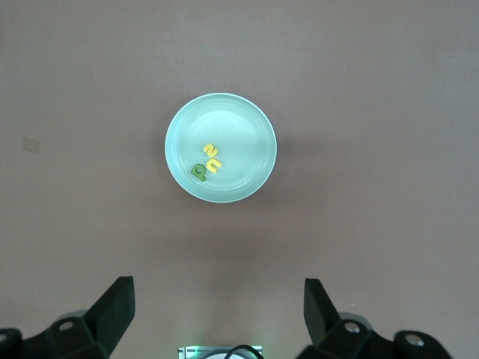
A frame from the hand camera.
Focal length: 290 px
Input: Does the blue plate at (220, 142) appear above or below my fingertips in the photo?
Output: above
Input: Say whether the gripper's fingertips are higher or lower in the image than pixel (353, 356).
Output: higher
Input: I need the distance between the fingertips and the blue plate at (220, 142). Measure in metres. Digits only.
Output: 0.391
